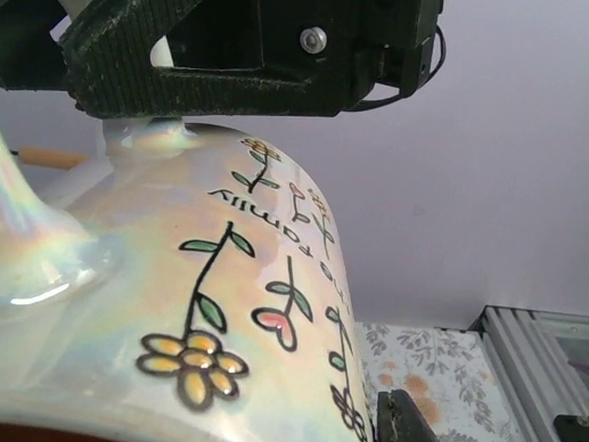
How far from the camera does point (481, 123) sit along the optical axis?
610mm

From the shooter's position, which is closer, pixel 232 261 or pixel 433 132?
pixel 232 261

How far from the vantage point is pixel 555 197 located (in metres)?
0.660

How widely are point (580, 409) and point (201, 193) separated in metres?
0.663

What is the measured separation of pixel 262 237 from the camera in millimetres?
80

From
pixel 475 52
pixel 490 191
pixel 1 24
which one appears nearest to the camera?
pixel 1 24

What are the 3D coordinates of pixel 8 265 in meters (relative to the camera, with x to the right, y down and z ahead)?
(-0.030, 0.005, 0.056)

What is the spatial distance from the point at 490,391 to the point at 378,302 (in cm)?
21.0

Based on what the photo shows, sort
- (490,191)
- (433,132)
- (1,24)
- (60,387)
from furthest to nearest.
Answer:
(490,191) > (433,132) > (1,24) > (60,387)

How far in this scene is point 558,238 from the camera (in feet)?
2.266

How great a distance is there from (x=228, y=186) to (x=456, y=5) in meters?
0.549

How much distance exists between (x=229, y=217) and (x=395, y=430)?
0.042 metres

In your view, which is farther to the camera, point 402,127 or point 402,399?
point 402,127

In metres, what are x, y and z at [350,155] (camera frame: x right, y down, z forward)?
(0.072, -0.083, 0.629)

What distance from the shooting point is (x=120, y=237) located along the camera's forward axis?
68 millimetres

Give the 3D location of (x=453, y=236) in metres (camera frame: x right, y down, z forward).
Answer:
(0.229, 0.022, 0.687)

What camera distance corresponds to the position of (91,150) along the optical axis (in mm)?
630

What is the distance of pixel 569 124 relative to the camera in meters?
0.611

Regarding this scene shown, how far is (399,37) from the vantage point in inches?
5.57

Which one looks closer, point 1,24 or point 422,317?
point 1,24

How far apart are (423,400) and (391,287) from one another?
7.76 inches

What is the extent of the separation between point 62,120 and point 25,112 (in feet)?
0.129

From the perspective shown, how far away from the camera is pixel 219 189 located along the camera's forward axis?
89 mm
